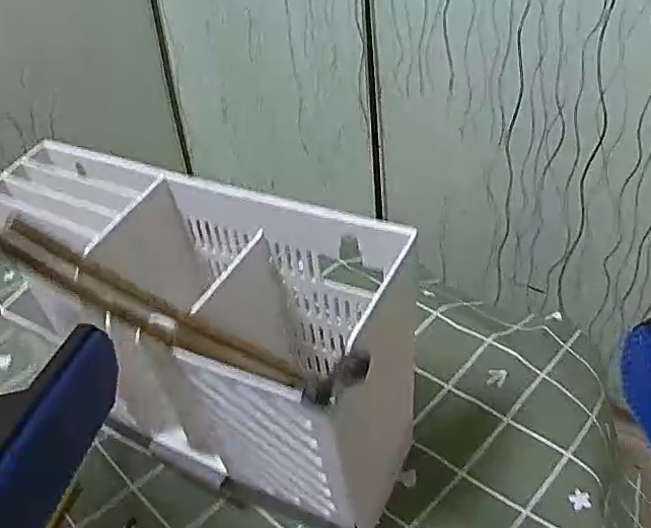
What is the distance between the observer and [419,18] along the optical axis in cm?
64.0

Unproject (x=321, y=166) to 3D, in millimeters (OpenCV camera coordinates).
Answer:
(-5, -141, 899)

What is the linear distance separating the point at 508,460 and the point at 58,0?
85.1 centimetres

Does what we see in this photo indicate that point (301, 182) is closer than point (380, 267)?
No

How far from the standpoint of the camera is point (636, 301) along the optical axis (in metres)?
0.659

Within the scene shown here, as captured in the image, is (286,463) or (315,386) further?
(286,463)

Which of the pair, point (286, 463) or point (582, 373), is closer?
point (286, 463)

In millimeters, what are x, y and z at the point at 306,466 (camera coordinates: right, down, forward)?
(-9, 95, 280)

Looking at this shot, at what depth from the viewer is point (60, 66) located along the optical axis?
87.0 cm

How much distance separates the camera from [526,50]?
0.577 metres

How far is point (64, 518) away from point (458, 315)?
319mm

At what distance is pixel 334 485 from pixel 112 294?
135 mm

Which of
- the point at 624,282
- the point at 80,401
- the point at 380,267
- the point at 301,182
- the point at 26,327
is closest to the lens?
the point at 80,401

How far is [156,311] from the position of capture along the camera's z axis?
245 millimetres

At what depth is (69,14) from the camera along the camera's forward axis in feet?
2.760

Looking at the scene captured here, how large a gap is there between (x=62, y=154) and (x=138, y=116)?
2.408 ft

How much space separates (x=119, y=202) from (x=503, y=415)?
0.271 meters

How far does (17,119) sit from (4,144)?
1.72 inches

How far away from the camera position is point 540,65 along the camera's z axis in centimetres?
57.6

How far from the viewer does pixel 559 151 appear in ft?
2.040

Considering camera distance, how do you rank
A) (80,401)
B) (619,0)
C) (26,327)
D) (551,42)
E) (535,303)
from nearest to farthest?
(80,401) → (26,327) → (619,0) → (551,42) → (535,303)

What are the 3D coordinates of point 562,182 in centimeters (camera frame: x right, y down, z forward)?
(25.6, -8.3, 64.0)

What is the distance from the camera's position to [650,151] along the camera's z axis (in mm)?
545
